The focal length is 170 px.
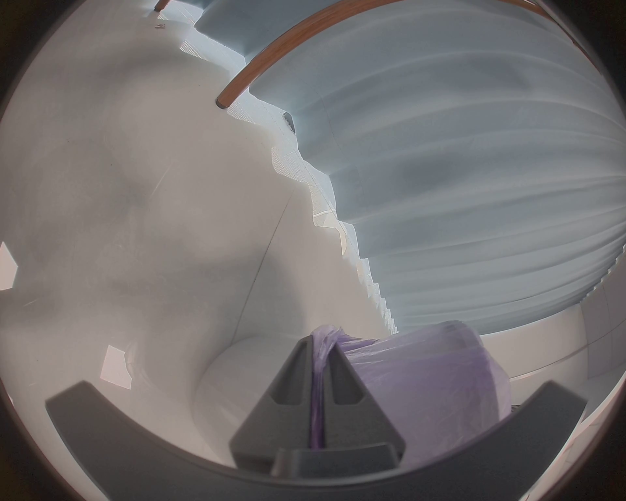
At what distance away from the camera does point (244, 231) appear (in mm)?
235

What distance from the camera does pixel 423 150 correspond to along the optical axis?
1.100ft

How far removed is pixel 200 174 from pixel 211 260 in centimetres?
10.9

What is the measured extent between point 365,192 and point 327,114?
216mm

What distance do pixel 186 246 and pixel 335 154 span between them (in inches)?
14.44

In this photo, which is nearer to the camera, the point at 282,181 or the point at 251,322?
the point at 251,322

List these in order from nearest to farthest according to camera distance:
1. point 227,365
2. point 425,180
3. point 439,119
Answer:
1. point 227,365
2. point 439,119
3. point 425,180

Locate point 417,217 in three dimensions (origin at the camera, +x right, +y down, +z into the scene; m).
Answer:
(0.351, -0.114, 0.508)

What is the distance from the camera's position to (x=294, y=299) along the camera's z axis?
0.313m

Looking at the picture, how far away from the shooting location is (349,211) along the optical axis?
1.498ft

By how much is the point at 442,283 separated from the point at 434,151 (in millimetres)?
618

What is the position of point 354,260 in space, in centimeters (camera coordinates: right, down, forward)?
(16.7, 3.7, 65.9)

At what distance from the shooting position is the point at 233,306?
200 millimetres

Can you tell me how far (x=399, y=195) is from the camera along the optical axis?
15.10 inches

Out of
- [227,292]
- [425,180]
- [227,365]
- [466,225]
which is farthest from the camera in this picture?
[466,225]

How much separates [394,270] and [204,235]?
2.338ft

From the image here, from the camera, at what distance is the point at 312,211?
422mm

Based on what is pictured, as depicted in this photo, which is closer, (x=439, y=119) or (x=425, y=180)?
(x=439, y=119)

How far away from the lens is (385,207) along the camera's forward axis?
0.410 metres

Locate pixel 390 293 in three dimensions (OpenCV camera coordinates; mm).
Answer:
(408, 222, 832)

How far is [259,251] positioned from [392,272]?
24.73 inches

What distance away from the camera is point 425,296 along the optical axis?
2.609ft

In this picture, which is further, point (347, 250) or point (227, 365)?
point (347, 250)
